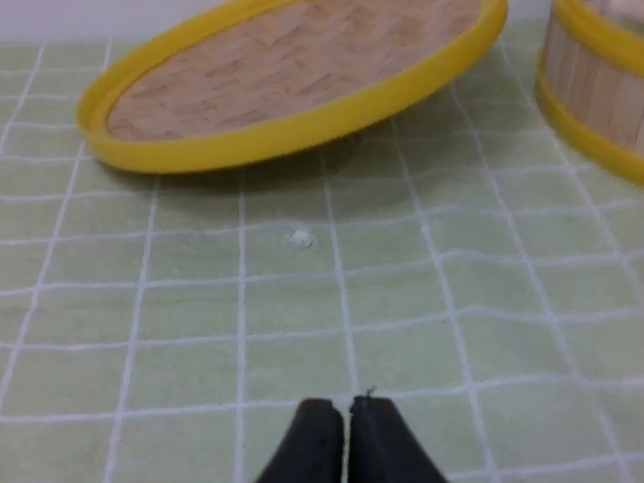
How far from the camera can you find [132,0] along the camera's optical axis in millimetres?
588

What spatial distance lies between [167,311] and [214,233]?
0.201ft

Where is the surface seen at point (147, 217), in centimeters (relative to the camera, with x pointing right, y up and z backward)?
(-9.3, 1.3, -42.0)

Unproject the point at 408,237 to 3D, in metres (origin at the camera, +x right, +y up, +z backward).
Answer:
(0.045, 0.002, -0.405)

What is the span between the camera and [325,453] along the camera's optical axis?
0.095 metres

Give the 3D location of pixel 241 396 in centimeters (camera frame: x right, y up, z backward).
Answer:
(-3.3, -6.4, -32.2)

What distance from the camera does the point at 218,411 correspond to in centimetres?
31.6

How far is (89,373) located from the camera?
0.331m

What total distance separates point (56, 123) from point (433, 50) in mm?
240

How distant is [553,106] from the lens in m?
0.480

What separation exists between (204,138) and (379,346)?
0.129 metres

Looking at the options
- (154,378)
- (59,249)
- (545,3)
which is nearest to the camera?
(154,378)

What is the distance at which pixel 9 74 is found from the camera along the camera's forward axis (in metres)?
0.558

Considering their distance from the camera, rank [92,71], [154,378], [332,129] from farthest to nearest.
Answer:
[92,71], [332,129], [154,378]

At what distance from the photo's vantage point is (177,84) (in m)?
0.525

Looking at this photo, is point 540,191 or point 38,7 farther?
point 38,7

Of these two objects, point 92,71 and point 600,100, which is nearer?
point 600,100

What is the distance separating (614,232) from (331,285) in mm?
154

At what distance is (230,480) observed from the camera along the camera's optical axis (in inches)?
11.41

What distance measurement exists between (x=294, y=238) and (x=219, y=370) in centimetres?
9.7

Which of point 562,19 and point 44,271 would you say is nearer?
point 44,271

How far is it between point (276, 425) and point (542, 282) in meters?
0.152

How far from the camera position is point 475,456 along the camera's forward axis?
300 mm
